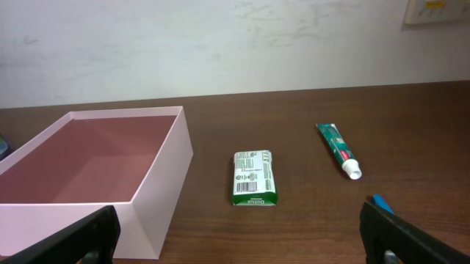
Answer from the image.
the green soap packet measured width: 5.1 centimetres.
